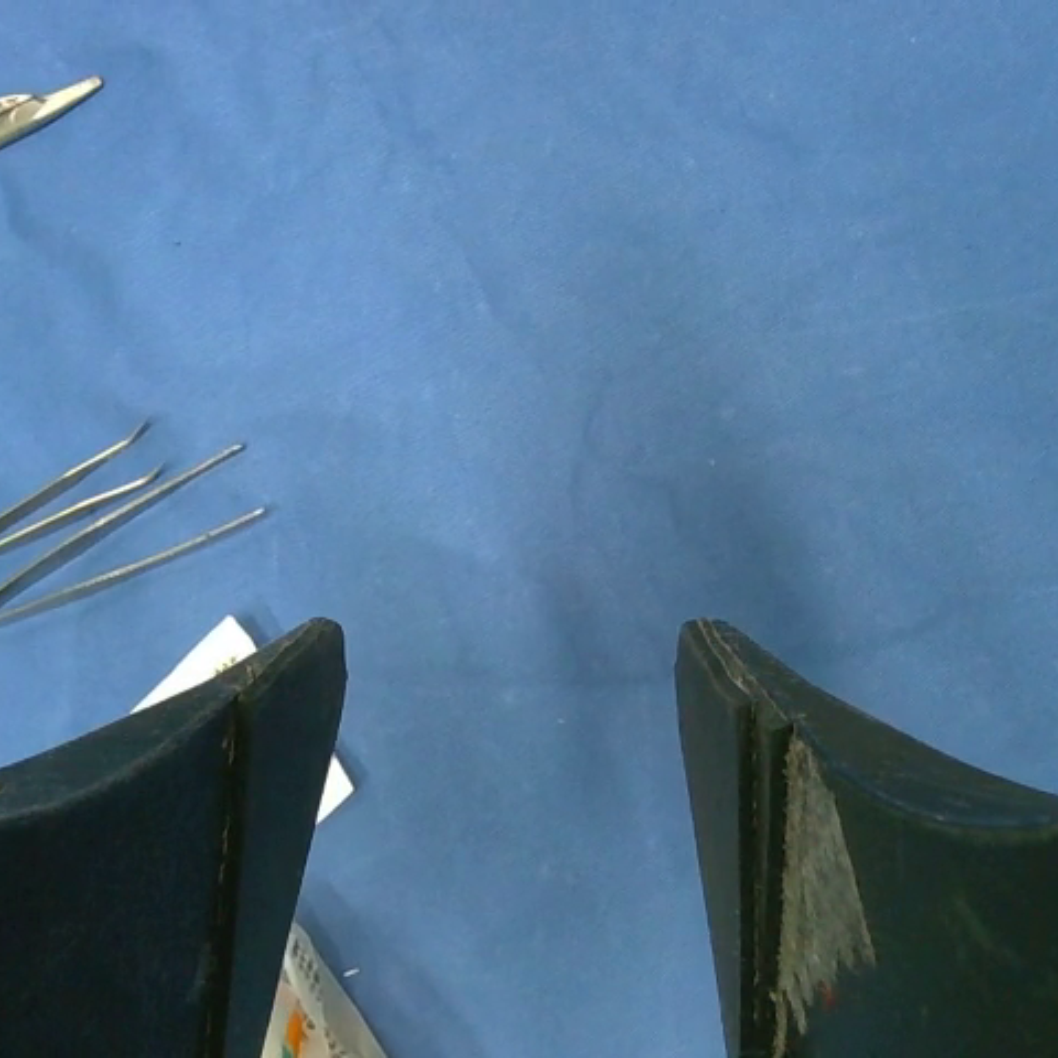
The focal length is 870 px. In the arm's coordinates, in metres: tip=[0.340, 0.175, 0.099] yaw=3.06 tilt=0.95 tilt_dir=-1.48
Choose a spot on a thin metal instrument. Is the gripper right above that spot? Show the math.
Thin metal instrument: pixel (7, 120)
Where the gripper would land: (580, 616)
Gap right in the picture ≈ -0.175 m
Gap up in the picture ≈ 0.146 m
Picture right, in the arm's axes = (cos(yaw), sin(yaw)) = (cos(3.06), sin(3.06)) = (-0.997, 0.082)
Picture up, in the arm's axes = (-sin(yaw), cos(yaw)) = (-0.082, -0.997)
Move = gap right · picture right + gap up · picture up = -0.175 · (-0.997, 0.082) + 0.146 · (-0.082, -0.997) = (0.163, -0.160) m
Target = tip + move = (0.340, 0.175) + (0.163, -0.160) = (0.503, 0.015) m
Distance to move = √(0.163² + (-0.160)²) = 0.228 m
Lined up (within 0.02 m)? 0.228 ≥ 0.02, so no
